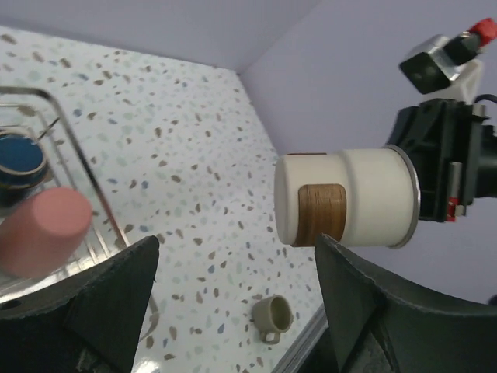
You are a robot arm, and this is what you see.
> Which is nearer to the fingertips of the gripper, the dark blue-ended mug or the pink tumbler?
the pink tumbler
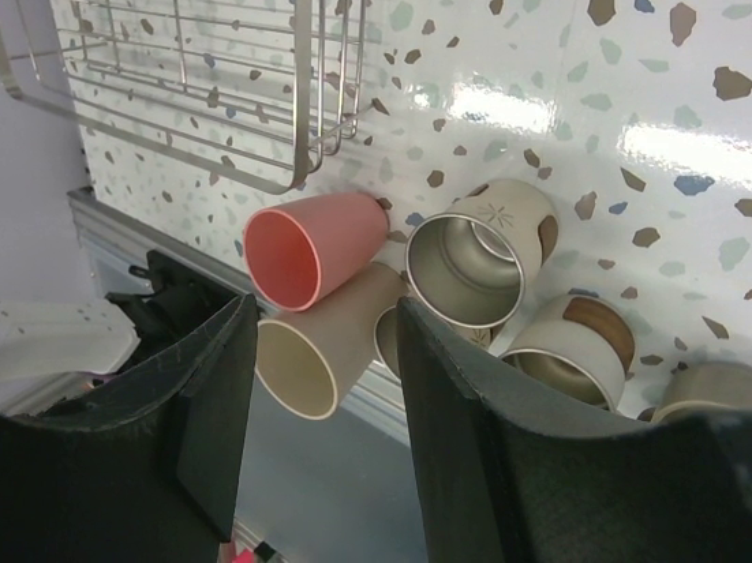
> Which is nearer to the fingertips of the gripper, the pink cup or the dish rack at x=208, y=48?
the pink cup
